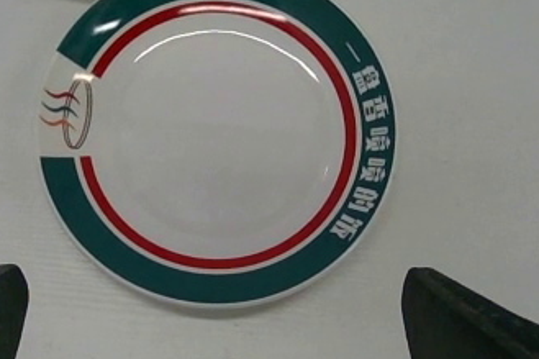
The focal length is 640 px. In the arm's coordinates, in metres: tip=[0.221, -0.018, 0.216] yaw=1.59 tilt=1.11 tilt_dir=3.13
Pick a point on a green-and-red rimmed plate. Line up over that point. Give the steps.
Green-and-red rimmed plate: pixel (212, 130)
Spot straight below the gripper: (209, 320)
Offset right in the picture ≈ 0.001 m
Offset up in the picture ≈ 0.109 m
Picture right, in the arm's axes = (cos(yaw), sin(yaw)) = (cos(1.59), sin(1.59)) = (-0.019, 1.000)
Picture up, in the arm's axes = (-sin(yaw), cos(yaw)) = (-1.000, -0.019)
Move = offset right × picture right + offset up × picture up = 0.001 × (-0.019, 1.000) + 0.109 × (-1.000, -0.019) = (-0.109, -0.001) m
Goal = tip + move = (0.221, -0.018) + (-0.109, -0.001) = (0.112, -0.019) m
Distance to move = √((-0.109)² + (-0.001)²) = 0.109 m
Lined up before moving (within 0.02 m)? 0.109 ≥ 0.02, so no
